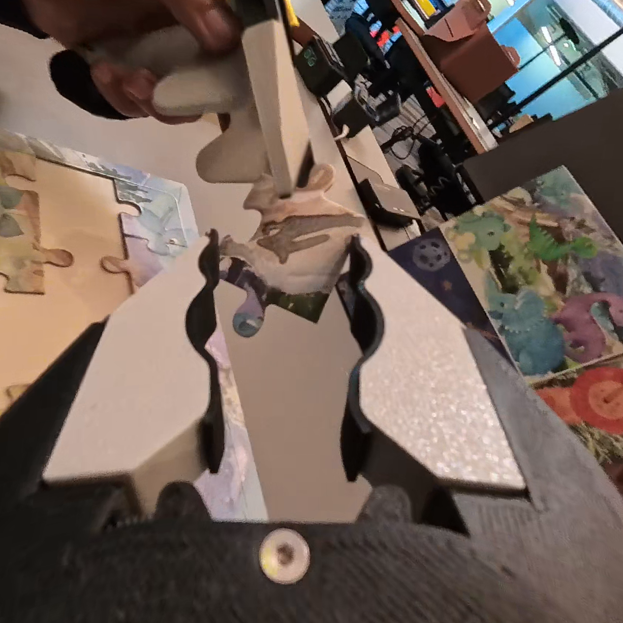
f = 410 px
From where the picture was taken, pixel (523, 335) is about 346 mm away.
From the lens, pixel (590, 236) is about 336 mm away.
Pixel (271, 144) appears at a camera distance of 139 mm.
Pixel (6, 401) has a depth from the camera of 168 mm.
The camera's distance to pixel (387, 425) comes out to 73 mm.
When pixel (36, 88) and pixel (13, 472) are compared by camera distance, the farther is pixel (36, 88).
